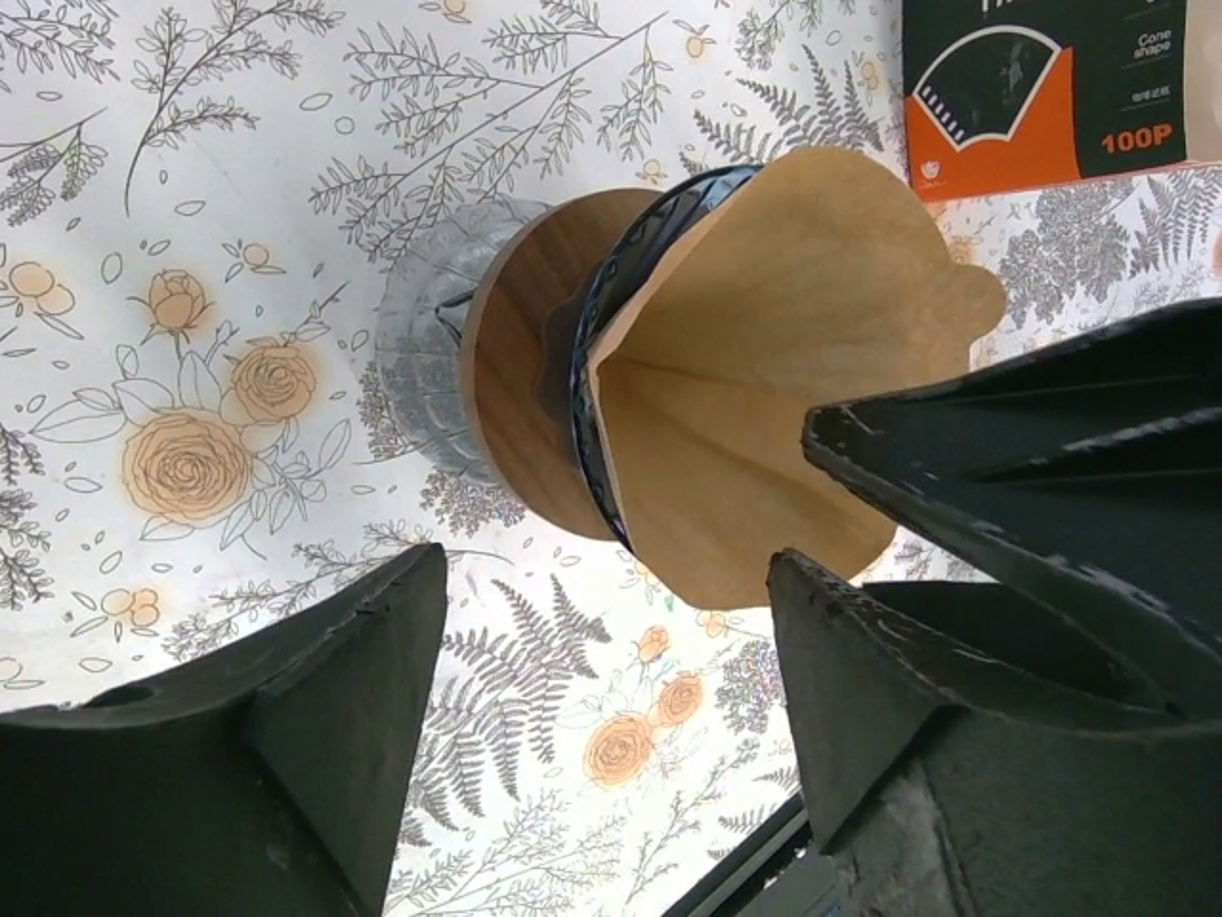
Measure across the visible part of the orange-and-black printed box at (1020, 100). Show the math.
Real size: about 12.6 cm
Edge pixels: (905, 100), (1182, 100)
Size in pixels = 1182 - 905 = 277 px
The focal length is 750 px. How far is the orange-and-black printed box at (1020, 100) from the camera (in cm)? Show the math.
Depth = focal length * real size / size in pixels = 750 * 12.6 / 277 = 34.1 cm
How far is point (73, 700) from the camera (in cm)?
25.1
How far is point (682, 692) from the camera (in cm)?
38.8
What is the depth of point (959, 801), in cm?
6.8
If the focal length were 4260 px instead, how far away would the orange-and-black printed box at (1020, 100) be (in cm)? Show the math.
Depth = focal length * real size / size in pixels = 4260 * 12.6 / 277 = 193.8 cm
